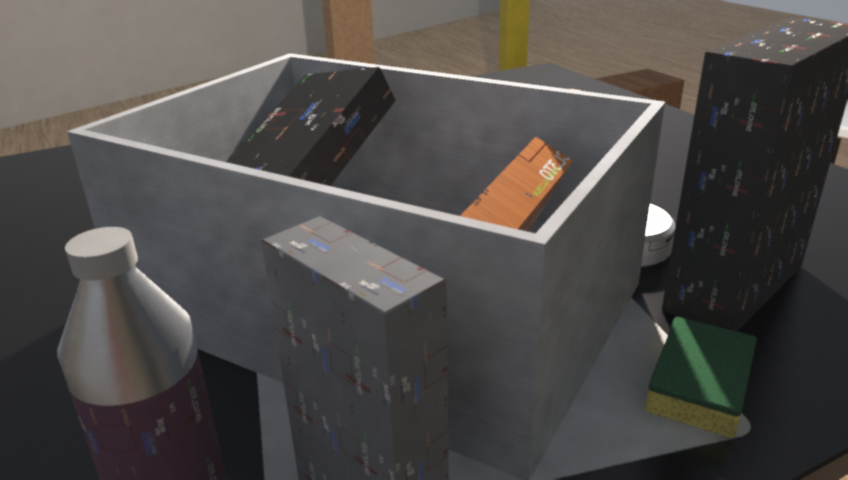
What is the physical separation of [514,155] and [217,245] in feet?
0.91

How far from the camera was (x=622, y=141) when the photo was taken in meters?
0.47

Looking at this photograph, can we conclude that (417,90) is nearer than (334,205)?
No

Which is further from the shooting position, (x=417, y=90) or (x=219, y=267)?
(x=417, y=90)

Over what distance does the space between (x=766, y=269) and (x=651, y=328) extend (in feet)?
0.34

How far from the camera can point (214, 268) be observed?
0.50 meters

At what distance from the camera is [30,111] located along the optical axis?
3.27m

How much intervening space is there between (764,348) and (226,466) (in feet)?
1.35

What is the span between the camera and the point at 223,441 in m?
0.47

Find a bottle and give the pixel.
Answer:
(134, 369)

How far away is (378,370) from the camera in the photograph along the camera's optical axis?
0.30 m

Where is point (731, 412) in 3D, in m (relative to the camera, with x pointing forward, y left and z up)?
(0.449, -0.200, -0.112)

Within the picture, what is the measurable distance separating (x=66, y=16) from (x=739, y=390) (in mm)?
3560

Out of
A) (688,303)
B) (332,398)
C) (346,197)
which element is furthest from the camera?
(688,303)

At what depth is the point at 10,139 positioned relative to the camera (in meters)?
3.08

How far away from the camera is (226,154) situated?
0.66 meters

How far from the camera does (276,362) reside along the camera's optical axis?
51.3cm

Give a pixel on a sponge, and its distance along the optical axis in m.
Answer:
(702, 376), 0.476 m

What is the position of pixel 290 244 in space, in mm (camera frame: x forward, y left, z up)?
(339, 65, -2)
